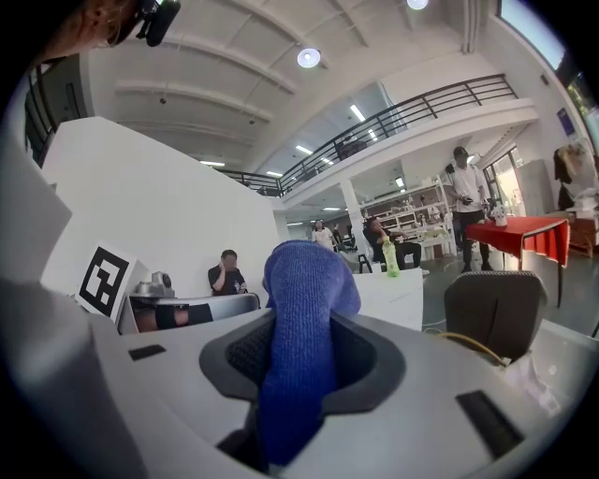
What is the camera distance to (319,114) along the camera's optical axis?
372.8cm

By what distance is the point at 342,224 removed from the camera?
8425mm

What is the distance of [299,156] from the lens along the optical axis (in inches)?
271.09

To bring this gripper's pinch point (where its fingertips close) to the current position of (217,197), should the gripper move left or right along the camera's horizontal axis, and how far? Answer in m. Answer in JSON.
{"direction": "left", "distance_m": 1.334}

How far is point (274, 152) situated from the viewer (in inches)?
208.11

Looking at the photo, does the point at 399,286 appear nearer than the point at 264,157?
Yes

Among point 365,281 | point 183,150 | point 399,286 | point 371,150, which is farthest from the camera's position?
point 183,150

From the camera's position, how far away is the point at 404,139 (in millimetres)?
2262

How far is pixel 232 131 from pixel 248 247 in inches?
222.89

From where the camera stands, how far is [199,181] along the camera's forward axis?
178.7 cm

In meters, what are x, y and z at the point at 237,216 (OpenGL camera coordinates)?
(-1.079, 0.375, -2.182)

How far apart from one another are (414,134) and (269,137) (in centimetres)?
518.5

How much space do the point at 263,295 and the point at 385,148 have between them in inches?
152.17

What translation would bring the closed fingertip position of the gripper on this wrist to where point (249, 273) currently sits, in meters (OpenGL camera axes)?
(-0.829, -0.483, -1.991)

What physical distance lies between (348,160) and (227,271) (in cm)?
350.3

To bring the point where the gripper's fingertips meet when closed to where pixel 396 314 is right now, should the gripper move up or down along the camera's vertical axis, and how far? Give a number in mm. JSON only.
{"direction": "down", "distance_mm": 194}

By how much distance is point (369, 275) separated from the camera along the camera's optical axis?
0.825 m

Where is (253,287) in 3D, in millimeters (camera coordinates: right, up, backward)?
(-777, -755, -2074)

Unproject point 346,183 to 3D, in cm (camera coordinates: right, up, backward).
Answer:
(111.9, 142.3, -339.6)

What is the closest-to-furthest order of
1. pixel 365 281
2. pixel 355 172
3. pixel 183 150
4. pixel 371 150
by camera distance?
pixel 365 281, pixel 371 150, pixel 355 172, pixel 183 150

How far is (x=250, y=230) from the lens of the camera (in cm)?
231.8

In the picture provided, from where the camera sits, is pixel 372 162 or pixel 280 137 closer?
pixel 372 162

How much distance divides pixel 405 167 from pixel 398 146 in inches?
43.27

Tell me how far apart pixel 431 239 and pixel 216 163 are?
8.524 m

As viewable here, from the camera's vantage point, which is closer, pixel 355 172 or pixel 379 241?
pixel 379 241

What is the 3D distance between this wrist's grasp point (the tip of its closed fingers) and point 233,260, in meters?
1.798

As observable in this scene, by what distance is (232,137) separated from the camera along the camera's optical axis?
4739 mm
